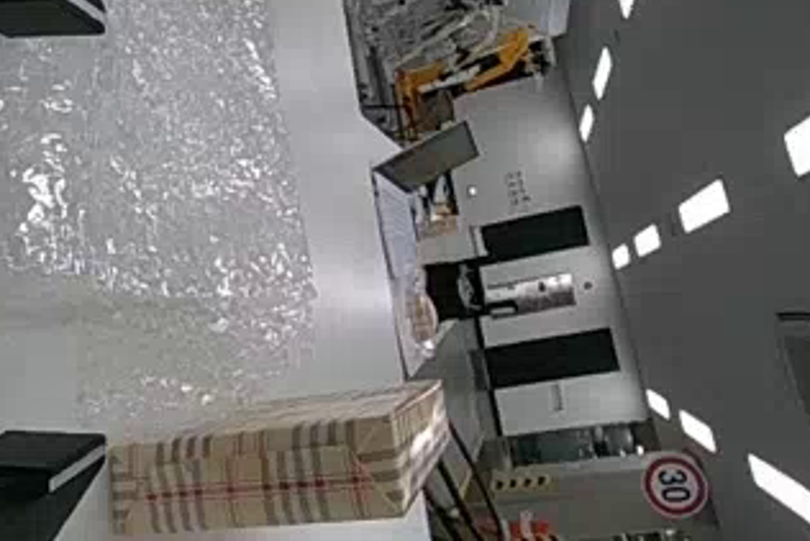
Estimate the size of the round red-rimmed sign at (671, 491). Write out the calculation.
Actual size ≈ 43.2 cm
Edges: (654, 508), (696, 467)
Size in the image = sqrt((696 - 654)^2 + (508 - 467)^2) = 59 px
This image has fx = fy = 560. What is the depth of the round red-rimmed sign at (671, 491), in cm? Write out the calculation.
Distance = focal length * actual size / size in the image = 560 * 43.2 / 59 = 410.0 cm
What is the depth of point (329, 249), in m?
0.492
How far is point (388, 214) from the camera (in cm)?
127.3
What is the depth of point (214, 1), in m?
0.361
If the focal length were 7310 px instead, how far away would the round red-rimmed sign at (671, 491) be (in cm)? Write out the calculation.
Distance = focal length * actual size / size in the image = 7310 * 43.2 / 59 = 5352.4 cm
